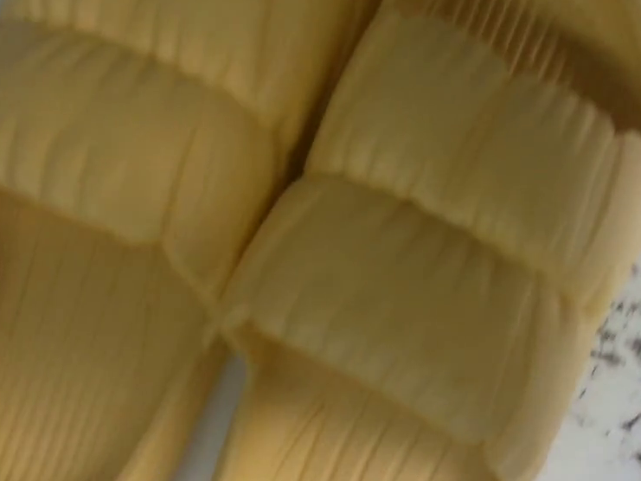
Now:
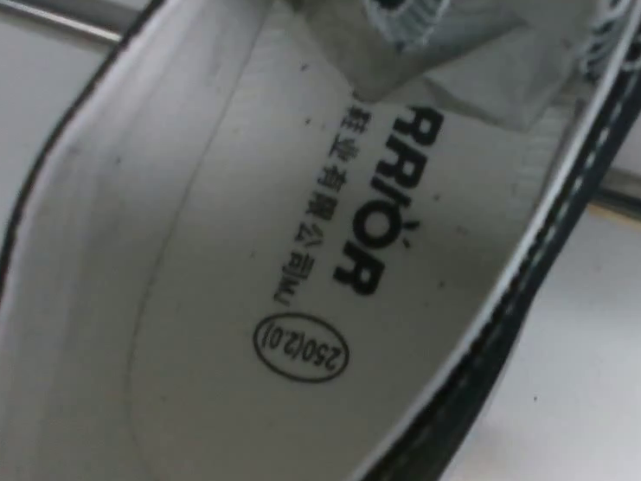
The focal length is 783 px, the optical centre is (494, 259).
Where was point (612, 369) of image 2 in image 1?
out of view
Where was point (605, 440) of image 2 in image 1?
out of view
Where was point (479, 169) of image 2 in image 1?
out of view
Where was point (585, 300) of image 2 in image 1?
out of view
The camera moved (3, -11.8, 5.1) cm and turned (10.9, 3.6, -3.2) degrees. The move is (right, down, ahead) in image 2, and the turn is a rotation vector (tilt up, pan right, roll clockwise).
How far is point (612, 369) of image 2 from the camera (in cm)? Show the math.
Same point in image 1: out of view, so can't triangulate
Estimated depth ~ 21.9 cm
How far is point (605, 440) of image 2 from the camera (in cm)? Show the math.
Same point in image 1: out of view, so can't triangulate
Estimated depth ~ 21.6 cm
